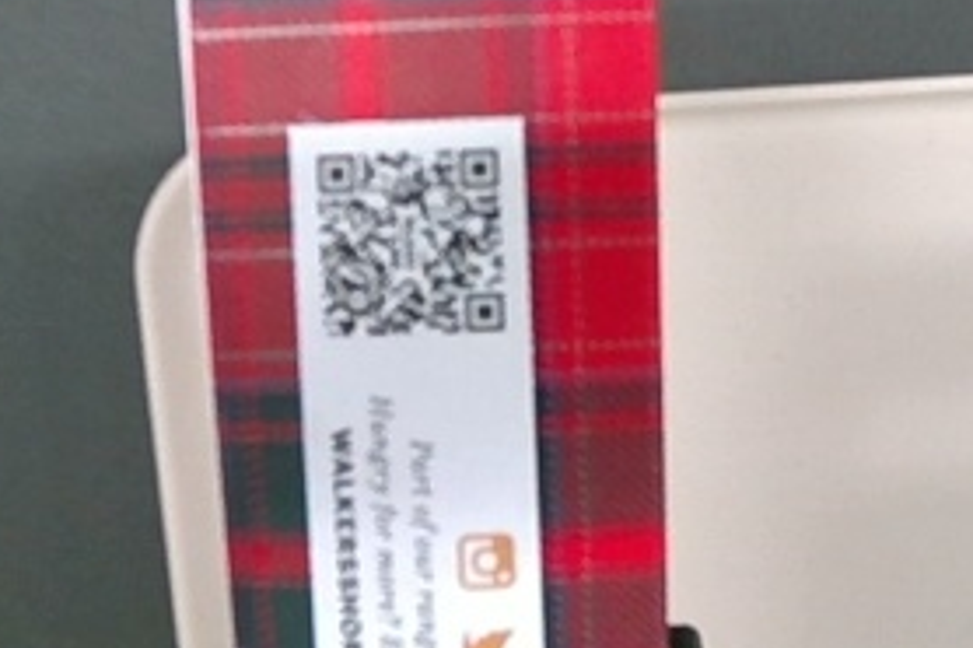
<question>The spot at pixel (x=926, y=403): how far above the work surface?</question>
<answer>approx. 0.0 centimeters</answer>
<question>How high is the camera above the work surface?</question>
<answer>approx. 31.9 centimeters</answer>
